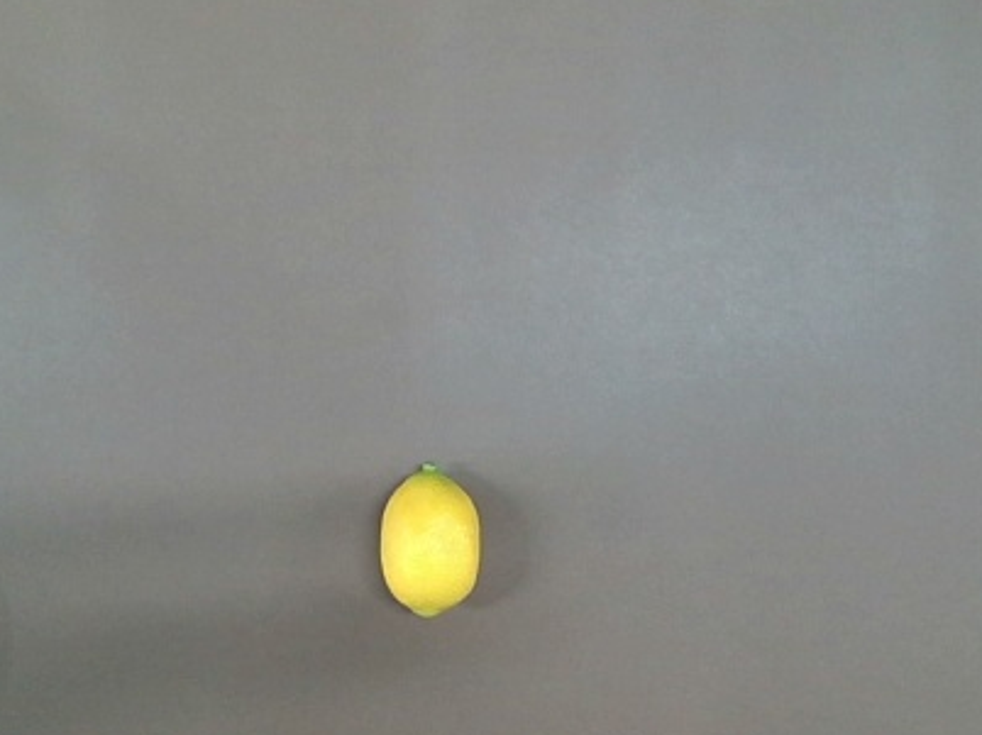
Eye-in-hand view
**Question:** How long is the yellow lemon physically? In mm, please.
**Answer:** 92 mm

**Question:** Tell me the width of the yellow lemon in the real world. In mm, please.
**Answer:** 62 mm

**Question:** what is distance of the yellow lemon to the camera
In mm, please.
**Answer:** 555 mm

